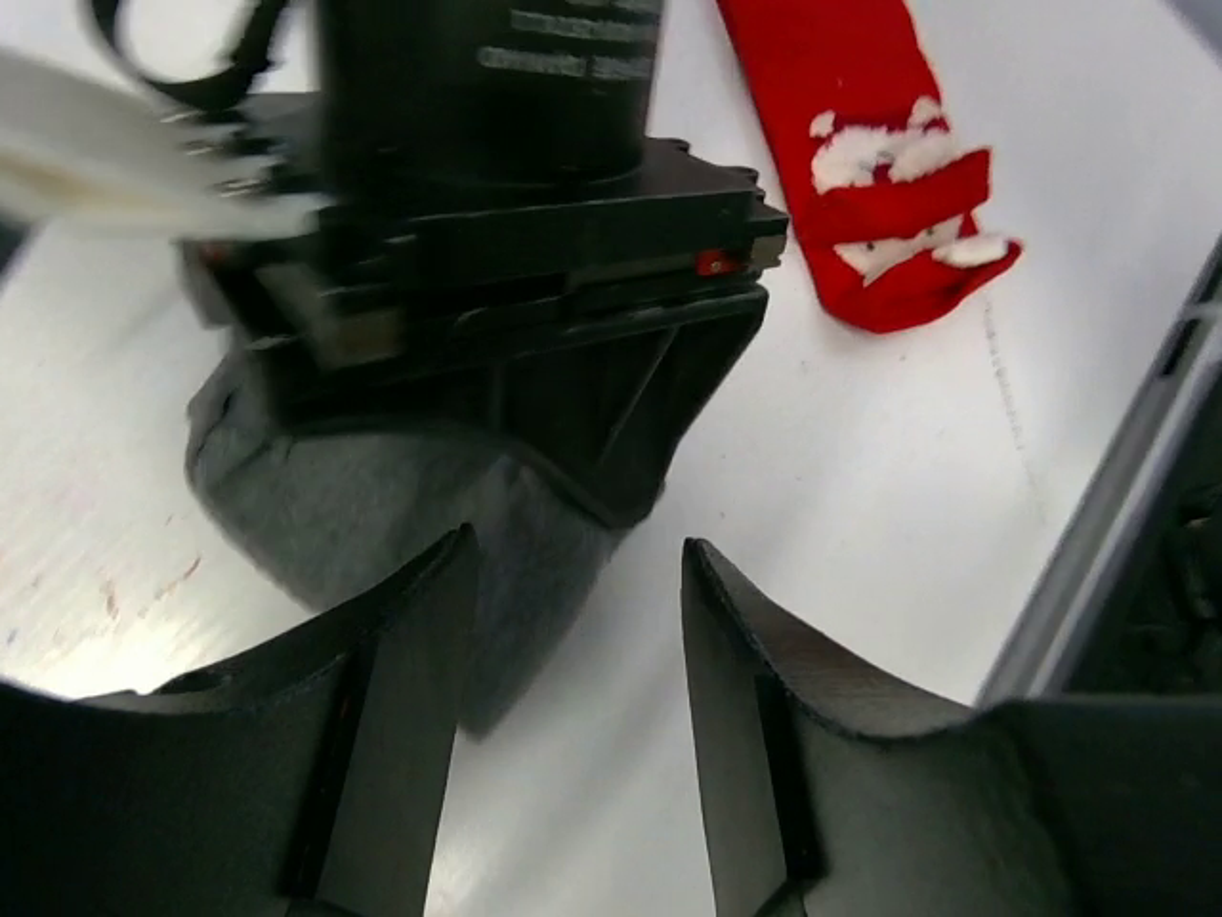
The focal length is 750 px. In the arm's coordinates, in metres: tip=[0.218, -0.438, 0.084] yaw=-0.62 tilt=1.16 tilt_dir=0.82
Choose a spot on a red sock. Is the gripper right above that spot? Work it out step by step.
Red sock: pixel (884, 191)
Spot straight below the gripper: (531, 576)
Gap right in the picture: about 0.121 m
Gap up in the picture: about 0.140 m
Picture right, in the arm's axes = (cos(yaw), sin(yaw)) = (cos(-0.62), sin(-0.62)) = (0.814, -0.581)
Picture up, in the arm's axes = (-sin(yaw), cos(yaw)) = (0.581, 0.814)
Move = gap right * picture right + gap up * picture up = 0.121 * (0.814, -0.581) + 0.140 * (0.581, 0.814) = (0.180, 0.044) m
Target = tip + move = (0.218, -0.438) + (0.180, 0.044) = (0.398, -0.394) m
Distance to move = sqrt(0.180^2 + 0.044^2) = 0.185 m
Lined up (within 0.02 m)? 0.185 >= 0.02, so no
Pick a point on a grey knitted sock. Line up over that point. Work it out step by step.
Grey knitted sock: pixel (329, 514)
Spot straight below the gripper: (531, 576)
Gap right in the picture: about -0.053 m
Gap up in the picture: about 0.015 m
Picture right, in the arm's axes = (cos(yaw), sin(yaw)) = (cos(-0.62), sin(-0.62)) = (0.814, -0.581)
Picture up, in the arm's axes = (-sin(yaw), cos(yaw)) = (0.581, 0.814)
Move = gap right * picture right + gap up * picture up = -0.053 * (0.814, -0.581) + 0.015 * (0.581, 0.814) = (-0.034, 0.043) m
Target = tip + move = (0.218, -0.438) + (-0.034, 0.043) = (0.184, -0.395) m
Distance to move = sqrt((-0.034)^2 + 0.043^2) = 0.055 m
Lined up to begin with (within 0.02 m)? 0.055 >= 0.02, so no
